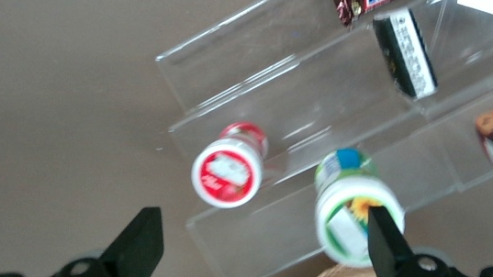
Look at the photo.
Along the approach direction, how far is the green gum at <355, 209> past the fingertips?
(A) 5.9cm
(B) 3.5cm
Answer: A
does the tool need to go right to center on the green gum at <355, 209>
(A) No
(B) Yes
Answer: B
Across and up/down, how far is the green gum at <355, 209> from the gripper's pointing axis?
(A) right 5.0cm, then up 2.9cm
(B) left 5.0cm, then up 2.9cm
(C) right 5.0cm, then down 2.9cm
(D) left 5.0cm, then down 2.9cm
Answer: C
